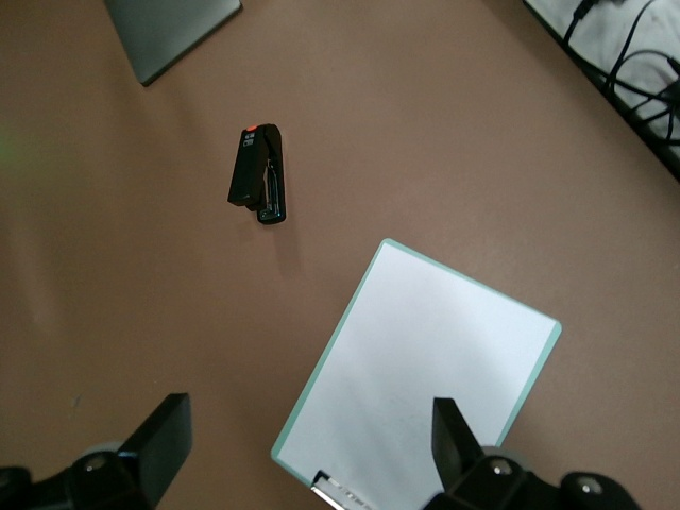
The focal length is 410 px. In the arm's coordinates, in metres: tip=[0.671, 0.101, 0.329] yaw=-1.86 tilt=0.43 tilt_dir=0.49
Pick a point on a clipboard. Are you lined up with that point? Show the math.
Clipboard: pixel (423, 334)
Where the gripper would land: (420, 357)
Offset right in the image ~ 0.005 m
Offset up in the image ~ 0.026 m
Image right, in the arm's axes = (cos(yaw), sin(yaw)) = (cos(-1.86), sin(-1.86)) = (-0.285, -0.958)
Image up, in the arm's axes = (-sin(yaw), cos(yaw)) = (0.958, -0.285)
Move = offset right * image right + offset up * image up = 0.005 * (-0.285, -0.958) + 0.026 * (0.958, -0.285) = (0.023, -0.012) m
Goal = tip + move = (0.671, 0.101) + (0.023, -0.012) = (0.694, 0.089) m
Distance to move = sqrt(0.023**2 + (-0.012)**2) = 0.026 m
Lined up (within 0.02 m)? 0.026 >= 0.02, so no
